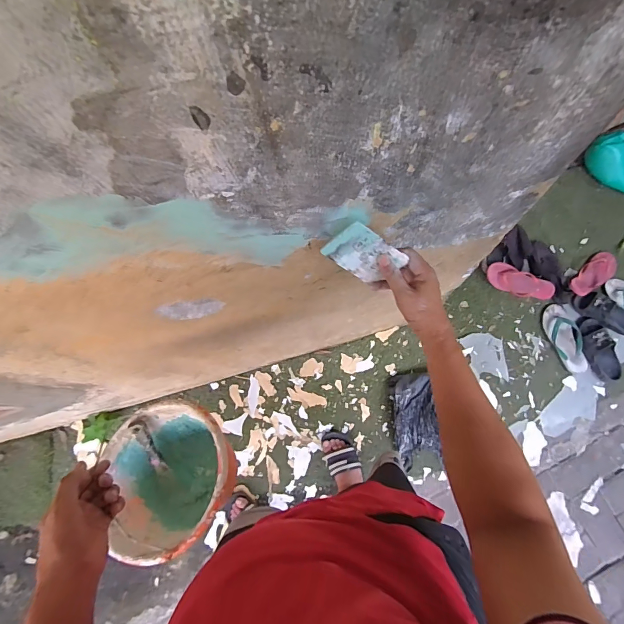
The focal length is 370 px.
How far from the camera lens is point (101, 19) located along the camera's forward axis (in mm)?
204

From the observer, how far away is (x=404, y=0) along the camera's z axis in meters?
0.227

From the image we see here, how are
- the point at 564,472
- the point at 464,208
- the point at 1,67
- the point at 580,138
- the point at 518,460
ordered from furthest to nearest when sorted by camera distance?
the point at 564,472
the point at 464,208
the point at 580,138
the point at 518,460
the point at 1,67

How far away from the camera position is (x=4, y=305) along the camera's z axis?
497 mm

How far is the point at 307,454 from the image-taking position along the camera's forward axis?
136.4 centimetres

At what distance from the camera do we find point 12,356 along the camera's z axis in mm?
672

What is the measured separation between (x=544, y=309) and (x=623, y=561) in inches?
33.55

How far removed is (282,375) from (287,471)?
0.336m

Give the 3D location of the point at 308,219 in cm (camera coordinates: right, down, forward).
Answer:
(-0.3, -12.3, 47.4)

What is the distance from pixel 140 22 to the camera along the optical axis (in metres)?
0.209

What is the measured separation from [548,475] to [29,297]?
1543mm

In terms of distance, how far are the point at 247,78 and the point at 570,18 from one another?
0.870 feet

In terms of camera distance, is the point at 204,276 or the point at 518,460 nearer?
the point at 518,460

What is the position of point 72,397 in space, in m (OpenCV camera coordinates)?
(-0.664, 0.232, 1.097)

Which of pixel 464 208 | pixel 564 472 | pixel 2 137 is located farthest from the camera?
pixel 564 472

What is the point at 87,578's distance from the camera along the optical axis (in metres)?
0.454

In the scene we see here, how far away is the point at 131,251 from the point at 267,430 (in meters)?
1.076

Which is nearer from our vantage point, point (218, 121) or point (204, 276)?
point (218, 121)

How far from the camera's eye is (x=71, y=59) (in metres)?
0.221

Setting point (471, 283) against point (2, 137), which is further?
point (471, 283)

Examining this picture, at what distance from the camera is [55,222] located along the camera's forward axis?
36.0 cm

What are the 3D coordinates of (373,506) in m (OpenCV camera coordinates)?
(0.090, 0.275, 0.545)

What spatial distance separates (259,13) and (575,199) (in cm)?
176.5
